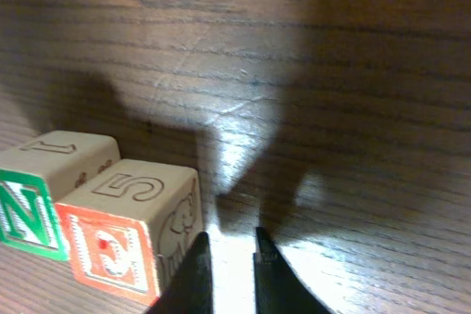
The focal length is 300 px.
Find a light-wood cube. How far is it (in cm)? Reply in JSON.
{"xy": [130, 215], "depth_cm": 7.6}
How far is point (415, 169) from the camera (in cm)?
7.6
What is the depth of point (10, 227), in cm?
9.3
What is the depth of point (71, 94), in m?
0.10
